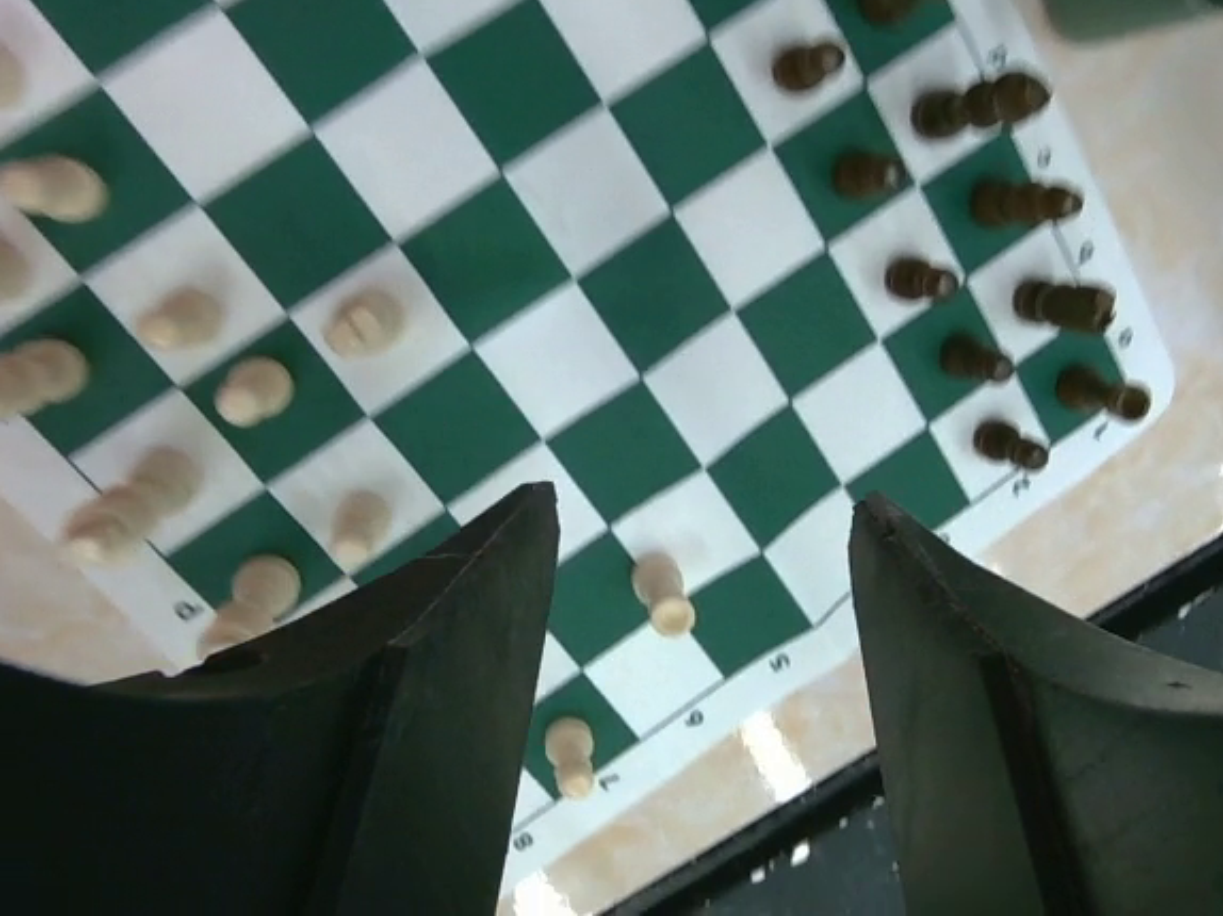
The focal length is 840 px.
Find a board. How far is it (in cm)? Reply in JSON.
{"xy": [495, 107], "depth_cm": 23.8}
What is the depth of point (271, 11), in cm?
22.0
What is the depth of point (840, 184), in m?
0.262
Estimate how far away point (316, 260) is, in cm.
23.7
